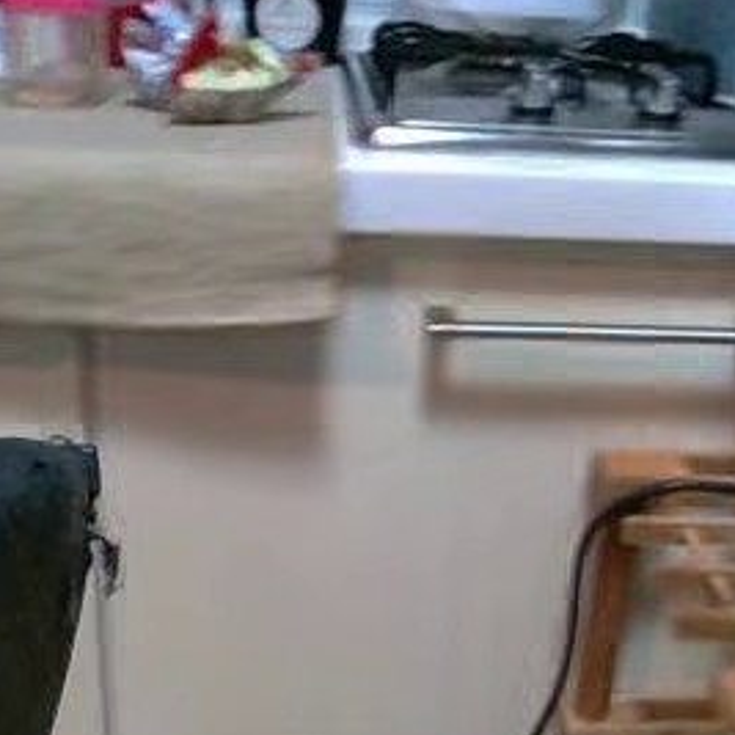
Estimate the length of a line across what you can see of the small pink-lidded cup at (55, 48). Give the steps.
Actual size ~ 6.2 cm
Opposite edges: (4, 48), (108, 48)
Size in pixels = 108 - 4 = 104 px
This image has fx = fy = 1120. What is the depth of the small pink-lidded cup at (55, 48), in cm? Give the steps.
Depth = focal length * actual size / size in pixels = 1120 * 6.2 / 104 = 66.8 cm
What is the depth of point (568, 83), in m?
0.727
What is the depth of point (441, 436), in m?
0.638
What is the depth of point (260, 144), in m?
0.602
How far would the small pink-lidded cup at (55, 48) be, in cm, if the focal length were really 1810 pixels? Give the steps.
Depth = focal length * actual size / size in pixels = 1810 * 6.2 / 104 = 107.9 cm
